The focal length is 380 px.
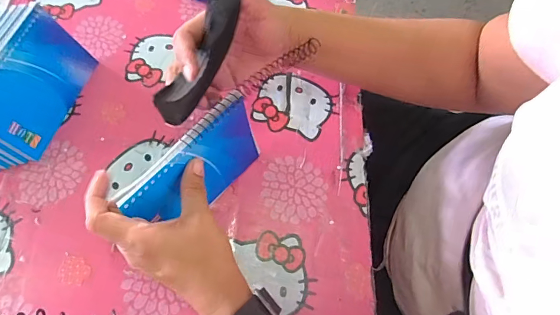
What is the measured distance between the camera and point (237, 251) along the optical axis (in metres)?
0.329

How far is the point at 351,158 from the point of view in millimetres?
380

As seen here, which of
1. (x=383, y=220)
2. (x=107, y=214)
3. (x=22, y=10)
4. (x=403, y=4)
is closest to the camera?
(x=107, y=214)

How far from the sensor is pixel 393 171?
1.530ft

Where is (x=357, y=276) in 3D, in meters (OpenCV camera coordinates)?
(0.066, 0.103, 0.327)

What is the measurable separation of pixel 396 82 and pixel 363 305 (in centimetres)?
20.7

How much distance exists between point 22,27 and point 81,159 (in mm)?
134

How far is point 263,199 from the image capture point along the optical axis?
35.4cm

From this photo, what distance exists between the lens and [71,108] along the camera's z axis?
38.3cm

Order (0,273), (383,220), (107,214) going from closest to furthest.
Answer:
(107,214) < (0,273) < (383,220)

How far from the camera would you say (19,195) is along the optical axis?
337 millimetres

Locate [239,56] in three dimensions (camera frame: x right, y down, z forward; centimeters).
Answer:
(-3.5, -8.8, 32.8)

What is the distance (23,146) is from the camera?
0.342m

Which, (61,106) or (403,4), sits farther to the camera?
(403,4)

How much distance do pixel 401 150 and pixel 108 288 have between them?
0.357m

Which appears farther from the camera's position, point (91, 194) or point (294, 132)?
point (294, 132)

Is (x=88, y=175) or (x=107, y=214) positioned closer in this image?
(x=107, y=214)

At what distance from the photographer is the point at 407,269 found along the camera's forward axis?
397 millimetres

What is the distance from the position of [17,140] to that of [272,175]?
24.2 centimetres

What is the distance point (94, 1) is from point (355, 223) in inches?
15.95

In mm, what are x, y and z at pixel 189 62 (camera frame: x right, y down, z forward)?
(-63, -66, 262)

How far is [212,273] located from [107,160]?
0.588 ft

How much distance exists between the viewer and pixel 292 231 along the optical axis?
13.45 inches
